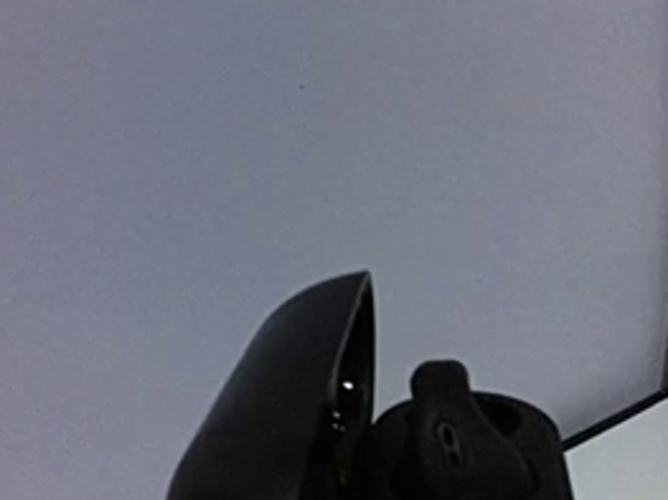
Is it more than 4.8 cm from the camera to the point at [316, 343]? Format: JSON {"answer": true}
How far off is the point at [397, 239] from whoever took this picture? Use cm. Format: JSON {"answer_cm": 73.9}
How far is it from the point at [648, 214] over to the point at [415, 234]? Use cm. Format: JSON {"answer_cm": 34.1}
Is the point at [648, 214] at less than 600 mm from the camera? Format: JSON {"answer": false}
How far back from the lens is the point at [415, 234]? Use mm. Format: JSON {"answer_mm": 750}
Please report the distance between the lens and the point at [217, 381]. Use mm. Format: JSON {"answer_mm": 672}
